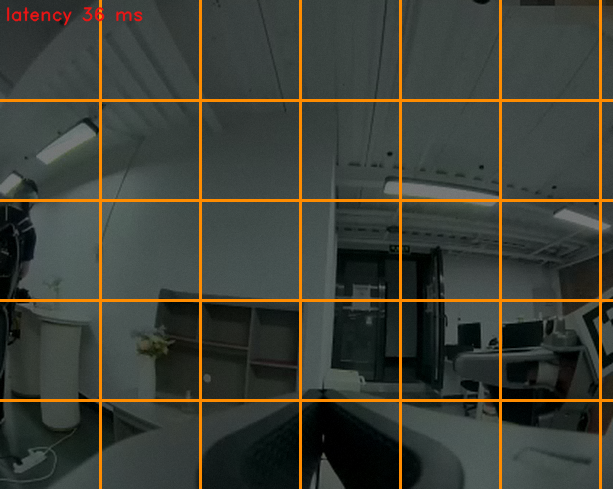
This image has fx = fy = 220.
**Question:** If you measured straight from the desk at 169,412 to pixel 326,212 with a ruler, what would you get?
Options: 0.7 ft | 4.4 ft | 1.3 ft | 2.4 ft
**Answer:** 4.4 ft

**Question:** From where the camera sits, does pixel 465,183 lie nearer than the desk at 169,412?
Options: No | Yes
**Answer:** No

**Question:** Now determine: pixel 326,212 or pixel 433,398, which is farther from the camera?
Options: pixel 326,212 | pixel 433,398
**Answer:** pixel 433,398

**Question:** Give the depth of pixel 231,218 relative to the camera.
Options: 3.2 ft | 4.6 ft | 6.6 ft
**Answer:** 4.6 ft

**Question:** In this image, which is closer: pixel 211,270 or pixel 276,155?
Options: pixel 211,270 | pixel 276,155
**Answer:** pixel 211,270

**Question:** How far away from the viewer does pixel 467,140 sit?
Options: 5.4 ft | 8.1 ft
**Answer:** 5.4 ft

